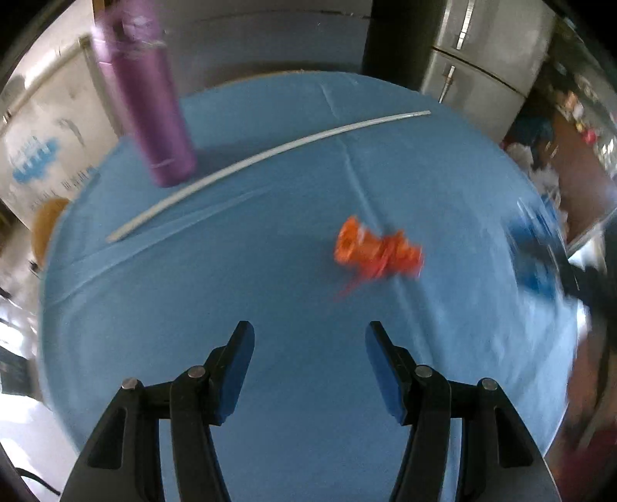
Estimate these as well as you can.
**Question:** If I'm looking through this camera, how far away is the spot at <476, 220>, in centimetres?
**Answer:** 24.6 centimetres.

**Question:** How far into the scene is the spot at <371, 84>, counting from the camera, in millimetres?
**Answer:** 419 millimetres.

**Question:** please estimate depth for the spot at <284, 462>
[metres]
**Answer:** 0.129 metres.

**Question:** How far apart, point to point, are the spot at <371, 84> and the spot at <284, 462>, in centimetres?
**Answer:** 65.4 centimetres.

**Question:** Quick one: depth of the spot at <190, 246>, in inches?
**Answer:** 8.0 inches.

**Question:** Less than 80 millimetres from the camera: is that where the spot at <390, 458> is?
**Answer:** Nope.

